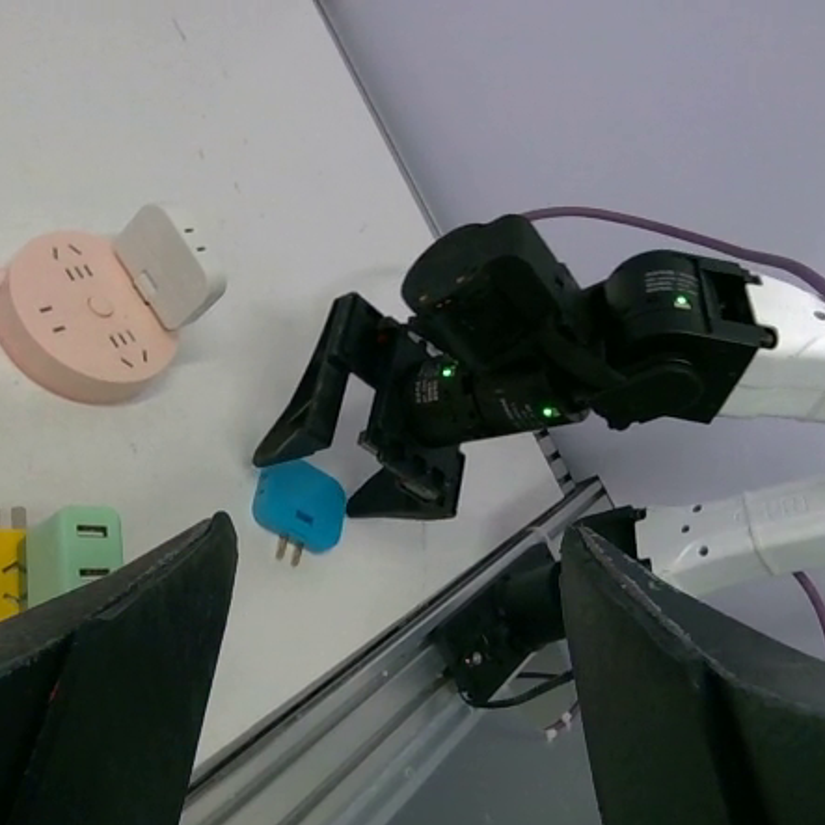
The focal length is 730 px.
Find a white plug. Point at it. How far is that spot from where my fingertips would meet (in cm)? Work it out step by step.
Where the fingertips would meet: at (396, 538), depth ≈ 14.9 cm
White plug: at (164, 256), depth ≈ 42.5 cm
Ahead = object depth − fingertip depth = 42.5 − 14.9 = 27.6 cm
Right of the fingertips ≈ -14.7 cm
Down from the fingertips ≈ -13.2 cm
Distance = √(ahead² + right² + down²) = √(27.6² + (-14.7)² + (-13.2)²) = 33.9 cm
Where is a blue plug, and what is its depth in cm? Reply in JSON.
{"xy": [298, 507], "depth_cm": 49.6}
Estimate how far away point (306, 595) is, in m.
0.491
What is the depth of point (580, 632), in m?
0.132
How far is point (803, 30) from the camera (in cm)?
64.3
